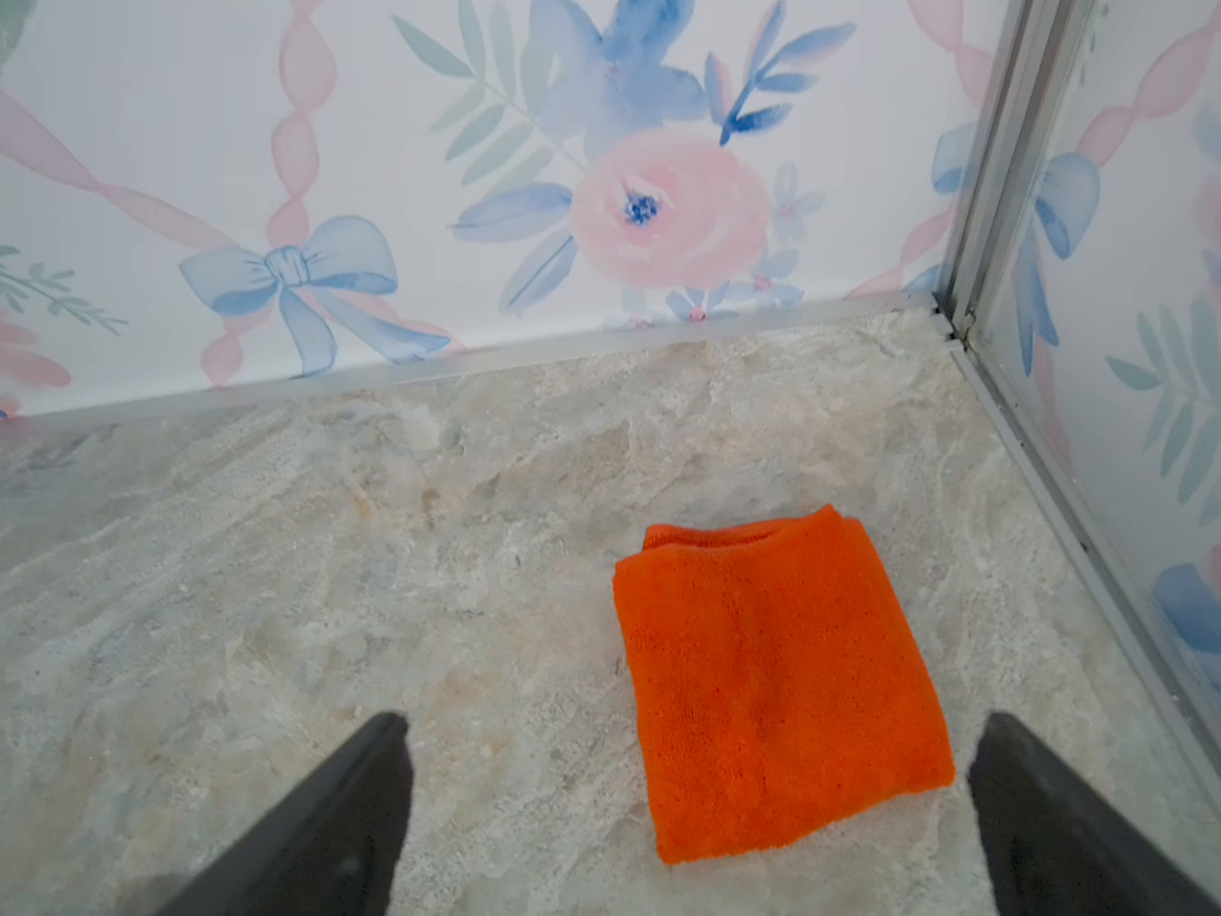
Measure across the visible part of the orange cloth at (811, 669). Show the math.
Real span ≈ 14.1 cm
Opposite edges: (636, 699), (919, 651)
Apparent span = √((919 − 636)² + (699 − 651)²) = 287 px
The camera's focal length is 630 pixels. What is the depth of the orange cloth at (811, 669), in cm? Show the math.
Distance = focal length × real span ÷ apparent span = 630 × 14.1 ÷ 287 = 31.0 cm
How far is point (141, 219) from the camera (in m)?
0.417
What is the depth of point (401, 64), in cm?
37.9
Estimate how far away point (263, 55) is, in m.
0.366
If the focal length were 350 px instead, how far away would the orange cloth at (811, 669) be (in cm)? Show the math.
Distance = focal length × real span ÷ apparent span = 350 × 14.1 ÷ 287 = 17.2 cm
